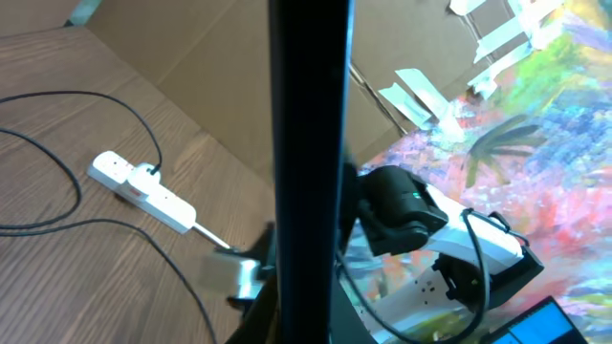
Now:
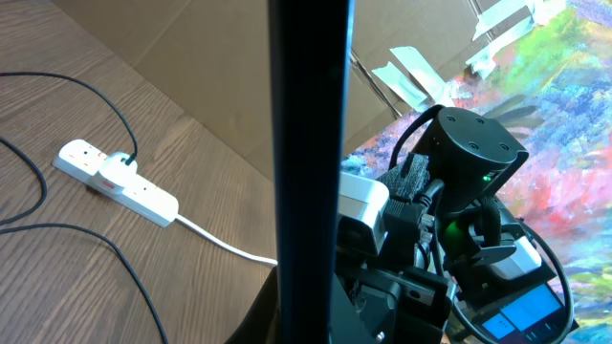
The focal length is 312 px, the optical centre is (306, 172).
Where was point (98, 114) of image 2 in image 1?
[125, 128]
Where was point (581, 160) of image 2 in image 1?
[586, 178]
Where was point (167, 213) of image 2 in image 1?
[186, 221]
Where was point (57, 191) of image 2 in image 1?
[90, 197]
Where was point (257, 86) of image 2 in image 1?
[270, 104]
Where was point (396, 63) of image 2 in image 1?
[401, 84]
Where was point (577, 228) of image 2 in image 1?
[585, 247]
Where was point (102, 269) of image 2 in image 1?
[128, 270]
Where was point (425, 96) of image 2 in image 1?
[429, 115]
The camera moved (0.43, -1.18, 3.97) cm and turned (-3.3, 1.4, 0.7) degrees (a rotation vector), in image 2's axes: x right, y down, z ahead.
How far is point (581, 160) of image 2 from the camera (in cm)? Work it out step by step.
In image 1: (586, 178)
Lens distortion: small
Without the rotation = (586, 178) rotated by (3.3, -1.4, -0.7) degrees = (573, 157)
Shift in x = 573 - 581 = -8 px, too small to triangulate
Depth by eye ≈ 106.9 cm
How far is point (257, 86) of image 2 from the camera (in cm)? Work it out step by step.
In image 1: (270, 104)
Lens distortion: small
Without the rotation = (270, 104) rotated by (3.3, -1.4, -0.7) degrees = (261, 85)
Shift in x = 261 - 257 = 4 px, too small to triangulate
Depth by eye ≈ 83.6 cm
